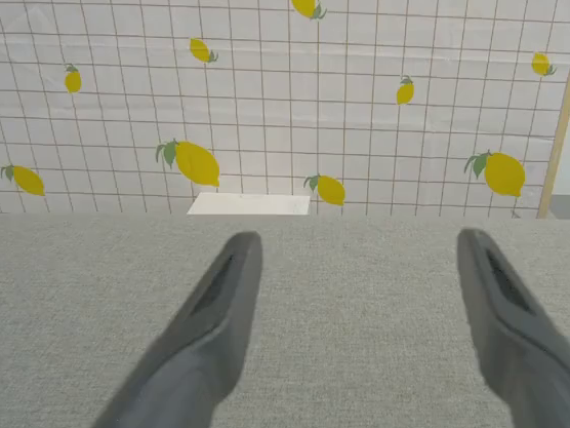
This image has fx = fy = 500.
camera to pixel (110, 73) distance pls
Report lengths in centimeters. ~91.8 cm
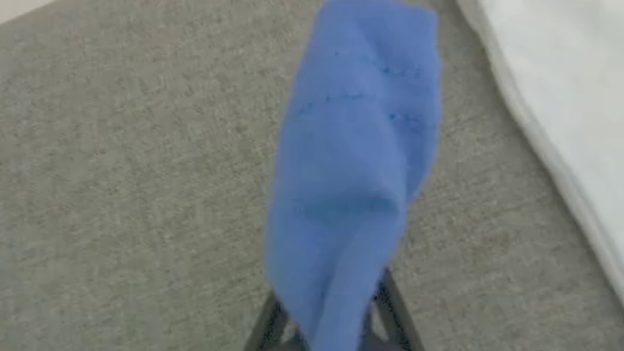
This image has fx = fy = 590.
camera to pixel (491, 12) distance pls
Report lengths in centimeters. ~12.4 cm
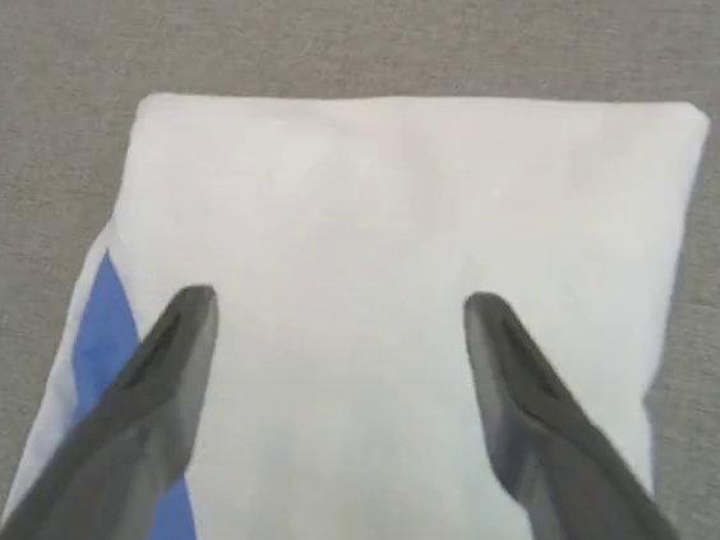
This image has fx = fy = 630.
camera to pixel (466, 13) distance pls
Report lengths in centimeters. ~22.1 cm
